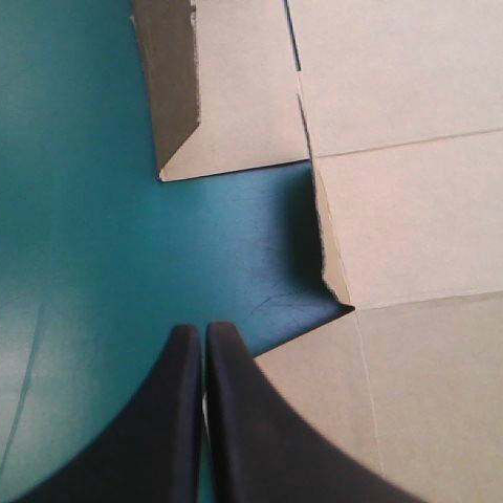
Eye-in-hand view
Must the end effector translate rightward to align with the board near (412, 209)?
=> Yes.
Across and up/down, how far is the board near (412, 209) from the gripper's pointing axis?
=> 13.5 centimeters to the right, 3.5 centimeters down.
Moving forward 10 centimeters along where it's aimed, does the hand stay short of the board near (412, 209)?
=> Yes.
